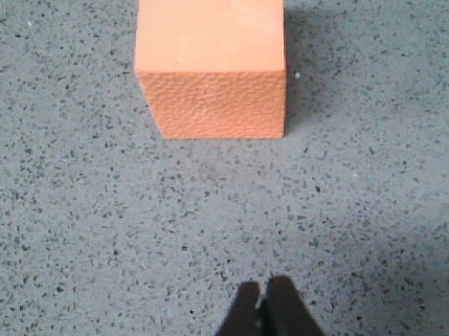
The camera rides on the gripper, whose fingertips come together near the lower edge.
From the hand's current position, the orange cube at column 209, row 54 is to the left.
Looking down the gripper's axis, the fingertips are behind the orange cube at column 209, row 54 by 108mm.
